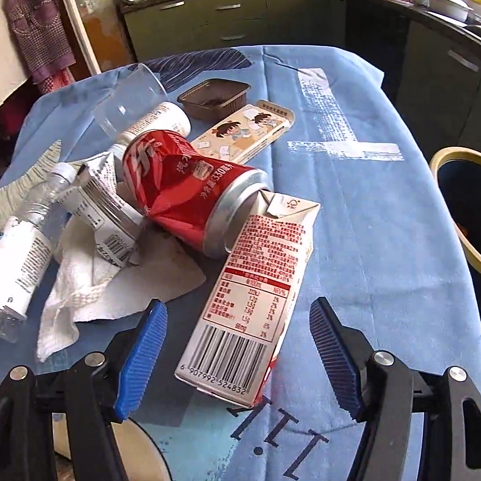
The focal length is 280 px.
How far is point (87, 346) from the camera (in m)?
0.170
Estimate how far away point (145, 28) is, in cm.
126.9
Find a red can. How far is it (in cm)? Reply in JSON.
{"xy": [196, 195], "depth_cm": 15.7}
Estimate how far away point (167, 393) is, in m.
0.150
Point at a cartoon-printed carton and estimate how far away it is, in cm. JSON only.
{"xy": [238, 137], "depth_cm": 25.2}
